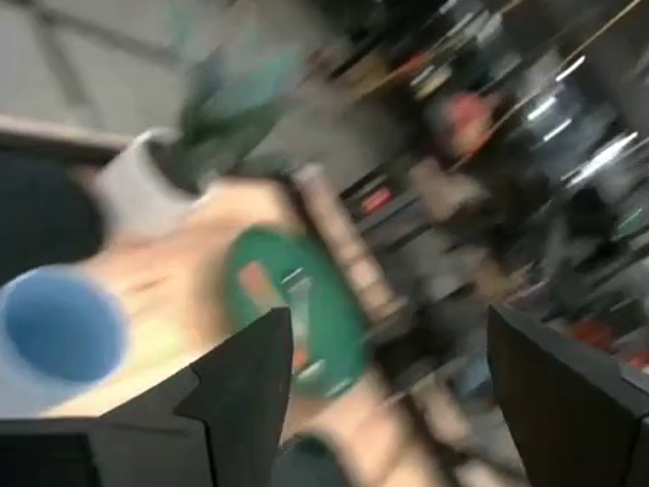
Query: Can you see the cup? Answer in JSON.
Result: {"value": true}
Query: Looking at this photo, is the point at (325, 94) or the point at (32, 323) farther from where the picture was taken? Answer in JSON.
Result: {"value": "point at (325, 94)"}
